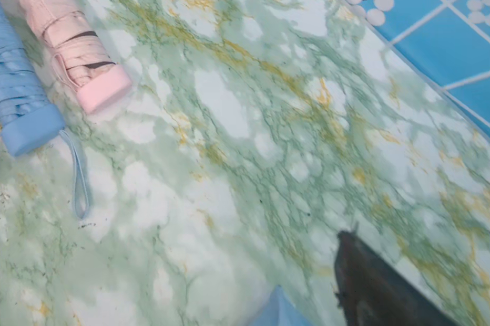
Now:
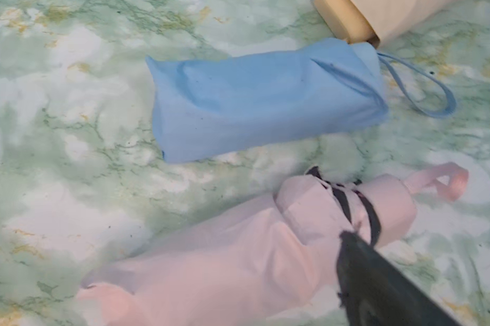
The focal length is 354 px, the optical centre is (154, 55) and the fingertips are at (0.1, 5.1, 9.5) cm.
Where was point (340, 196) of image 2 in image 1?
out of view
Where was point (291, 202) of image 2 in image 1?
out of view
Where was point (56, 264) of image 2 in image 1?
out of view
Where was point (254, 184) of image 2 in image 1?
out of view
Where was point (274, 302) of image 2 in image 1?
out of view
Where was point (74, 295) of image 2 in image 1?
out of view
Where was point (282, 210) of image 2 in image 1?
out of view
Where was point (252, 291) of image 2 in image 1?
out of view
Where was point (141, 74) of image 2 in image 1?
[248, 274]
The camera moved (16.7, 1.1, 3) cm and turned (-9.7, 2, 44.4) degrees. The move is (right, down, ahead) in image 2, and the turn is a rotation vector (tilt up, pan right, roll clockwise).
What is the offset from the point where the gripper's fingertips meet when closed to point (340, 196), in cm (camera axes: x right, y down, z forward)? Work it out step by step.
In image 1: out of view, so can't triangulate
Depth ≈ 21.9 cm
Right of the camera ≈ 11.5 cm
Down from the camera ≈ 8.2 cm
Offset = (right, down, depth) − fingertips = (11.5, 8.2, 21.9) − (0.1, 5.1, 9.5) = (11.4, 3.1, 12.4) cm
If I closed now, would that point be between the fingertips? no
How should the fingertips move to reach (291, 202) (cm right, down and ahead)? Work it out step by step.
In image 1: out of view, so can't triangulate
Depth ≈ 22.1 cm
Right of the camera ≈ 8.5 cm
Down from the camera ≈ 8.6 cm
Offset = (right, down, depth) − fingertips = (8.5, 8.6, 22.1) − (0.1, 5.1, 9.5) = (8.4, 3.5, 12.6) cm
If I closed now, would that point be between the fingertips? no
